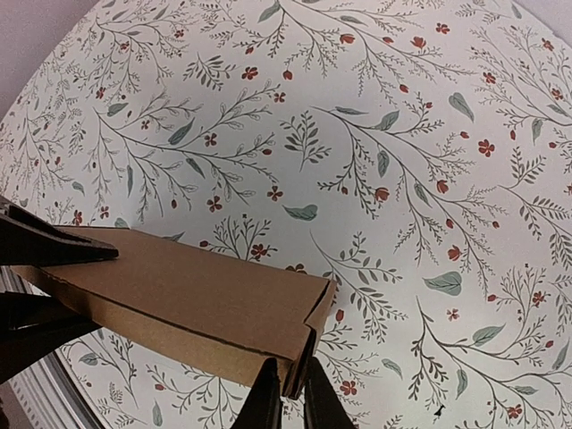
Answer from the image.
What's the straight distance from pixel <347, 91> over to pixel <106, 282>? (in cm)
=> ~24.2 cm
How far into the scene is pixel <347, 91>, counting from the camera? (in cm)
=> ~26.0 cm
Which is farther away in this picture, pixel <326, 52> or pixel <517, 292>?
=> pixel <326, 52>
